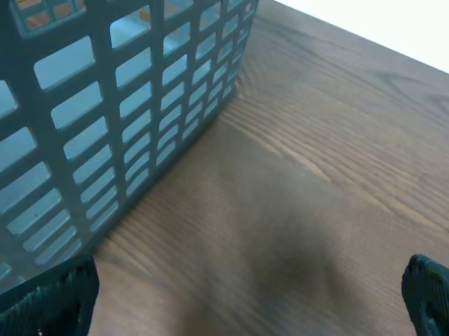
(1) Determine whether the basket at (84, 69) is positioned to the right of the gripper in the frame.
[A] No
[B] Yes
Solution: A
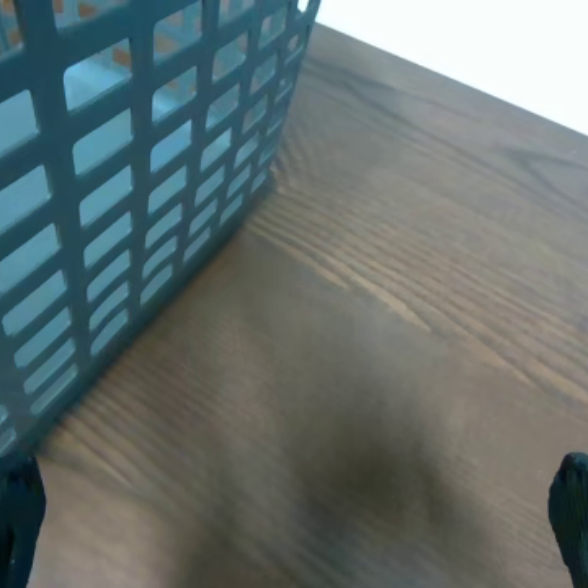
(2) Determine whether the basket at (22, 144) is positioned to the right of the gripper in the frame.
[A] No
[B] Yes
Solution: A
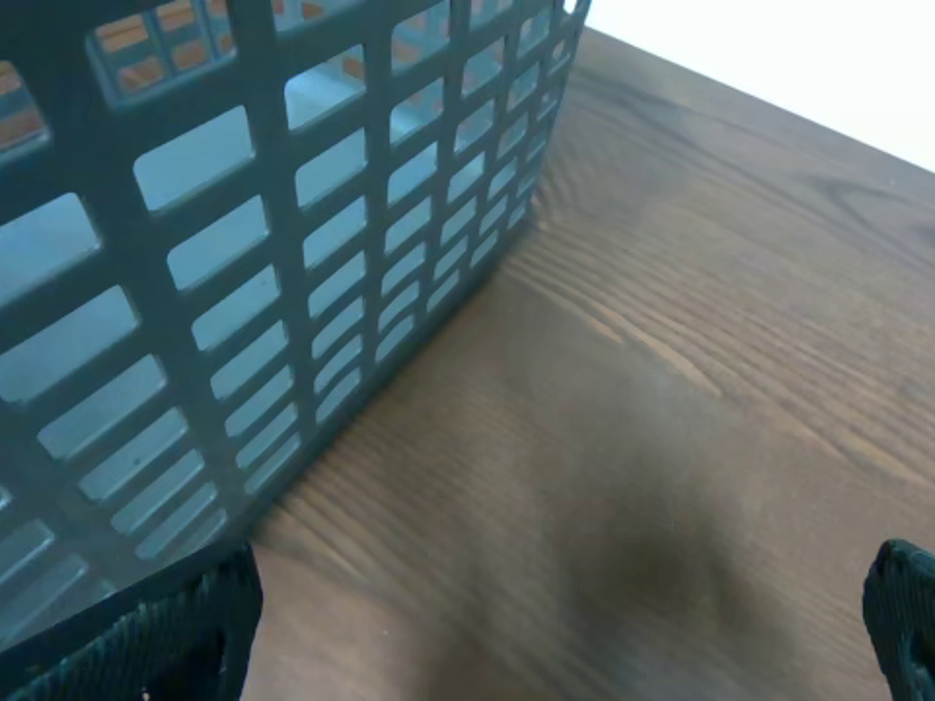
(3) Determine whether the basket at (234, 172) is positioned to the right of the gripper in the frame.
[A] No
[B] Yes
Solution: A
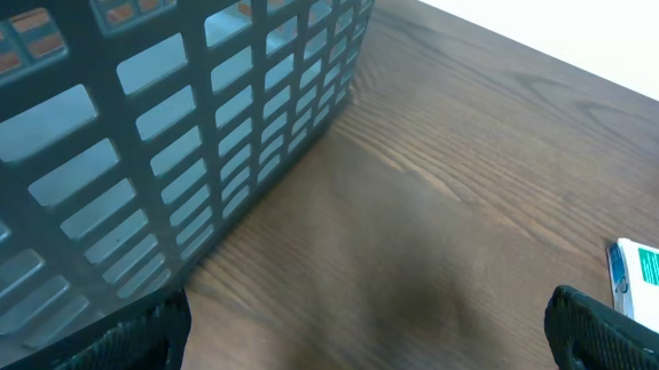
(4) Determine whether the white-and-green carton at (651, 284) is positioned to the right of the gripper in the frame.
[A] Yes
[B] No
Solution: A
